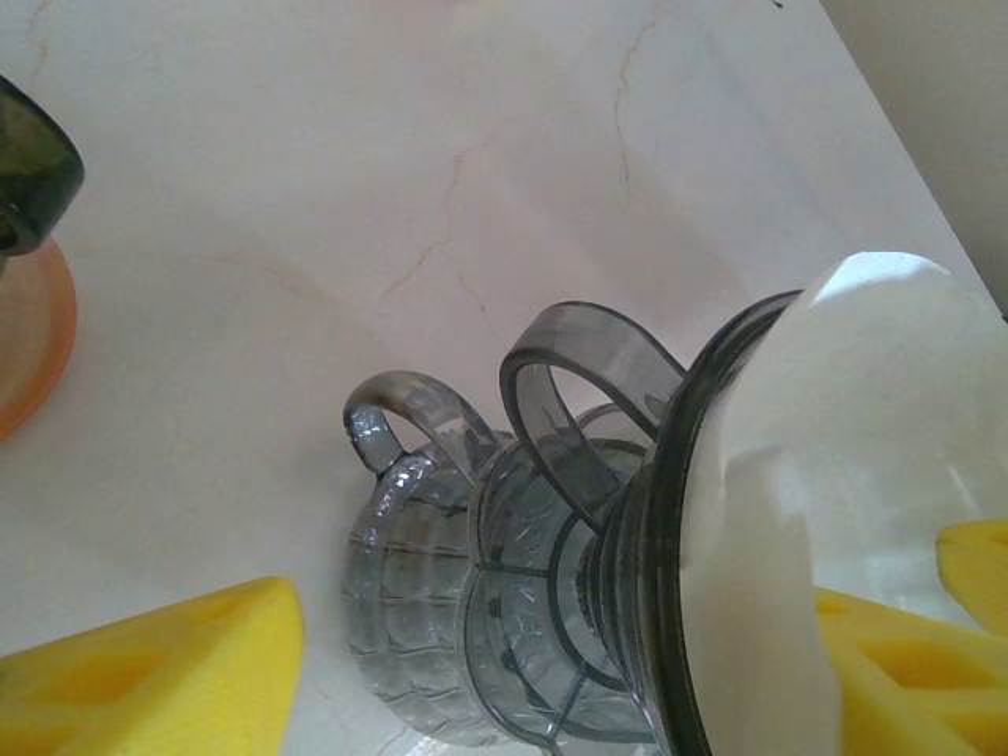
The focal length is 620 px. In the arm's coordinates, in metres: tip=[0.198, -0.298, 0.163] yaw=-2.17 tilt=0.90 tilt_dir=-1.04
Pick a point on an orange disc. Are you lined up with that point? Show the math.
Orange disc: at (24, 337)
Where the gripper would land if lowered vertically: (316, 603)
Gap right in the image ~ -0.098 m
Gap up in the image ~ 0.077 m
Image right, in the arm's axes = (cos(yaw), sin(yaw)) = (cos(-2.17), sin(-2.17)) = (-0.564, -0.826)
Image up, in the arm's axes = (-sin(yaw), cos(yaw)) = (0.826, -0.564)
Move = gap right * image right + gap up * image up = -0.098 * (-0.564, -0.826) + 0.077 * (0.826, -0.564) = (0.119, 0.038) m
Goal = tip + move = (0.198, -0.298) + (0.119, 0.038) = (0.317, -0.260) m
Distance to move = sqrt(0.119**2 + 0.038**2) = 0.125 m
Lined up (within 0.02 m)? 0.125 >= 0.02, so no
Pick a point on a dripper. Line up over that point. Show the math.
Dripper: at (490, 616)
Where the gripper would land if lowered vertically: (316, 603)
Gap right in the image ~ 0.022 m
Gap up in the image ~ -0.003 m
Image right, in the arm's axes = (cos(yaw), sin(yaw)) = (cos(-2.17), sin(-2.17)) = (-0.564, -0.826)
Image up, in the arm's axes = (-sin(yaw), cos(yaw)) = (0.826, -0.564)
Move = gap right * image right + gap up * image up = 0.022 * (-0.564, -0.826) + (-0.003) * (0.826, -0.564) = (-0.015, -0.016) m
Goal = tip + move = (0.198, -0.298) + (-0.015, -0.016) = (0.183, -0.314) m
Distance to move = sqrt((-0.015)**2 + (-0.016)**2) = 0.022 m
Lined up before moving (within 0.02 m)? 0.022 >= 0.02, so no
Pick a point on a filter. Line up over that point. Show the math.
Filter: at (835, 457)
Where the gripper would land if lowered vertically: (316, 603)
Gap right in the image ~ 0.070 m
Gap up in the image ~ 0.027 m
Image right, in the arm's axes = (cos(yaw), sin(yaw)) = (cos(-2.17), sin(-2.17)) = (-0.564, -0.826)
Image up, in the arm's axes = (-sin(yaw), cos(yaw)) = (0.826, -0.564)
Move = gap right * image right + gap up * image up = 0.070 * (-0.564, -0.826) + 0.027 * (0.826, -0.564) = (-0.017, -0.073) m
Goal = tip + move = (0.198, -0.298) + (-0.017, -0.073) = (0.181, -0.371) m
Distance to move = sqrt((-0.017)**2 + (-0.073)**2) = 0.075 m
Lined up before moving (within 0.02 m)? 0.075 >= 0.02, so no
